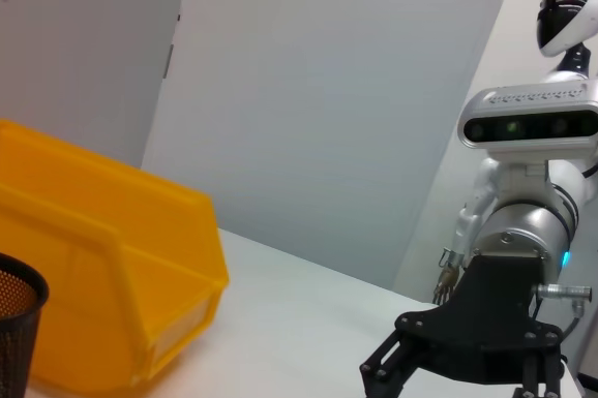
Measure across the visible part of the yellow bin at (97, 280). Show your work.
Actual size ≈ 17.7 cm
Opposite edges: (41, 384), (124, 164)
Apparent size = sqrt((124 - 41)^2 + (384 - 164)^2) = 235 px
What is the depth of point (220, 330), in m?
0.557
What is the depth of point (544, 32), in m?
1.911
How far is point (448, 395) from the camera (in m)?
0.579
